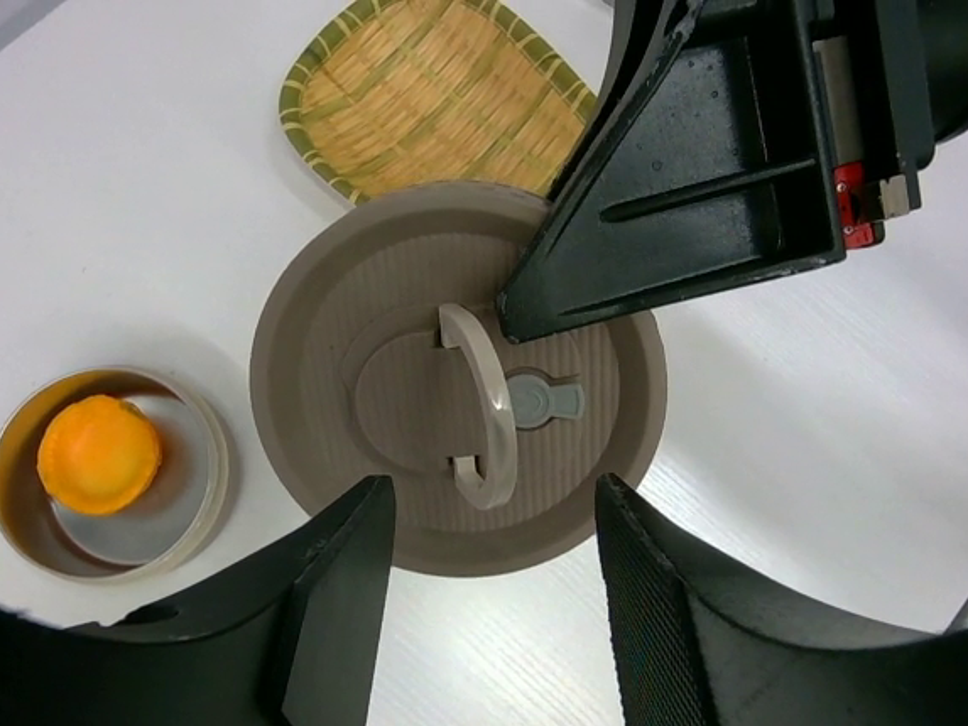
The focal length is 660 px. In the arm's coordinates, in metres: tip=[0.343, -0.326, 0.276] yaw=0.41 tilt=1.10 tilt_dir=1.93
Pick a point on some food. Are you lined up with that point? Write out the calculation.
Food: pixel (98, 455)
Where the gripper would land, going straight down: (484, 497)
Offset right in the image ~ -0.195 m
Offset up in the image ~ 0.038 m
Image right, in the arm's axes = (cos(yaw), sin(yaw)) = (cos(0.41), sin(0.41)) = (0.917, 0.399)
Image up, in the arm's axes = (-sin(yaw), cos(yaw)) = (-0.399, 0.917)
Move = offset right * image right + offset up * image up = -0.195 * (0.917, 0.399) + 0.038 * (-0.399, 0.917) = (-0.194, -0.043) m
Target = tip + move = (0.343, -0.326) + (-0.194, -0.043) = (0.149, -0.369) m
Length of the move = sqrt((-0.194)**2 + (-0.043)**2) = 0.199 m
Lined up (within 0.02 m)? 0.199 >= 0.02, so no
